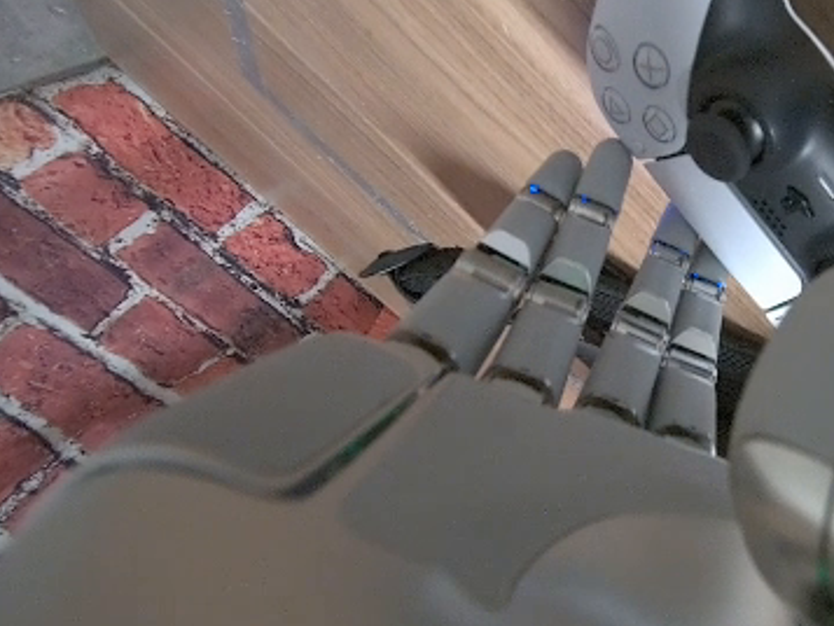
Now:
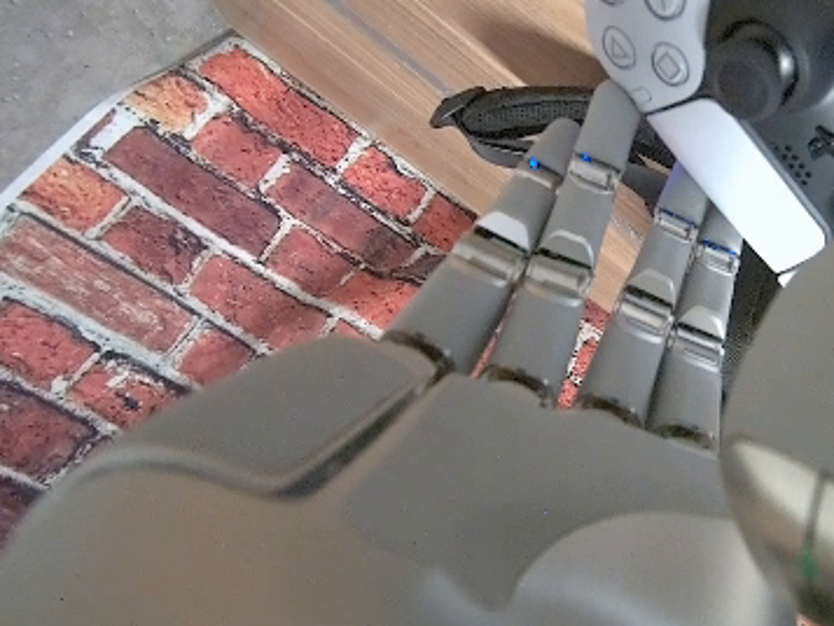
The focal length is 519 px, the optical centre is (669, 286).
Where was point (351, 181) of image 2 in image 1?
[234, 250]
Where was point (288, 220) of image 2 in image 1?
[141, 289]
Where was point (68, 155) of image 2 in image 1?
out of view
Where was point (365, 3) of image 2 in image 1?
[294, 94]
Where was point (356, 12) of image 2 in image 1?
[279, 98]
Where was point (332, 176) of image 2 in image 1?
[211, 242]
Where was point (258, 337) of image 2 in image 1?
[67, 434]
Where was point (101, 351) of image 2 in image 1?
out of view
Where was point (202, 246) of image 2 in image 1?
[8, 311]
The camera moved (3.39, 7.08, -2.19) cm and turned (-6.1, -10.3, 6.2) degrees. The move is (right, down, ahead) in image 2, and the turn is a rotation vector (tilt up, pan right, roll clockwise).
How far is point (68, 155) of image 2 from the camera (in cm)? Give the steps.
Same point in image 1: out of view, so can't triangulate
Depth: about 57.1 cm
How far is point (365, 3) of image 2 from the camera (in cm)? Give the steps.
Same point in image 1: (294, 94)
Lens distortion: small, but non-square pixels can throw off triangulation
Depth: about 42.1 cm
